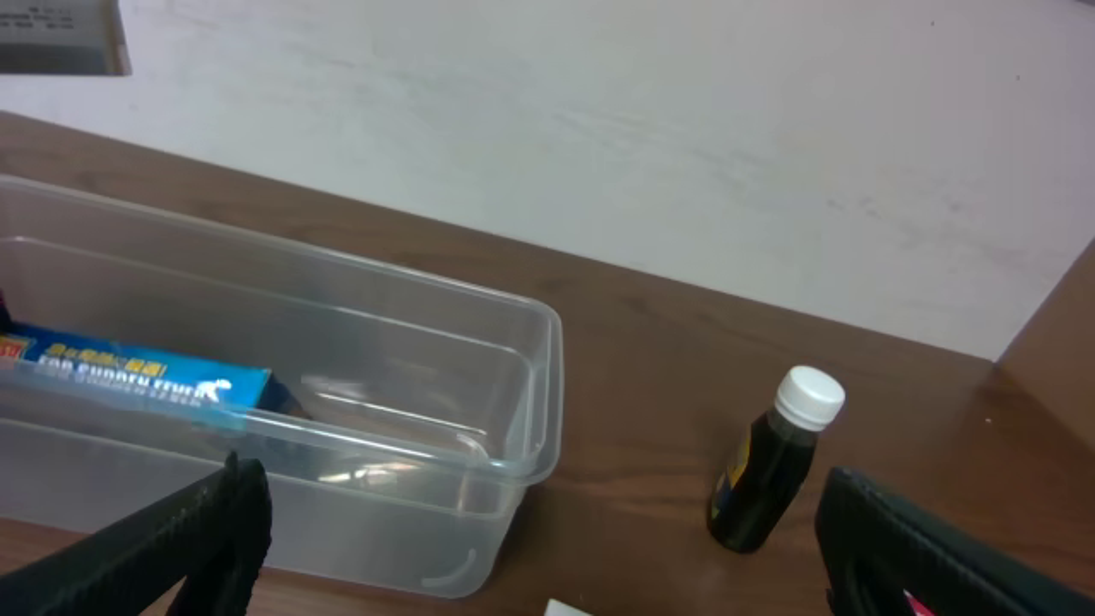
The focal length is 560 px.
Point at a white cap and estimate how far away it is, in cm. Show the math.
Position in the image: (811, 392)
Edge pixels: (796, 425), (822, 373)
Size in pixels = sqrt((822 - 796)**2 + (425 - 373)**2) = 58 px
Actual size ~ 3.1 cm
Depth = focal length * actual size / size in pixels = 560 * 3.1 / 58 = 29.9 cm
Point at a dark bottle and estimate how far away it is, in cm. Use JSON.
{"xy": [758, 485], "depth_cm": 29.8}
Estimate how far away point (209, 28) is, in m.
0.52
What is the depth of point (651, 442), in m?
0.39
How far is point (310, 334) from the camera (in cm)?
32.0
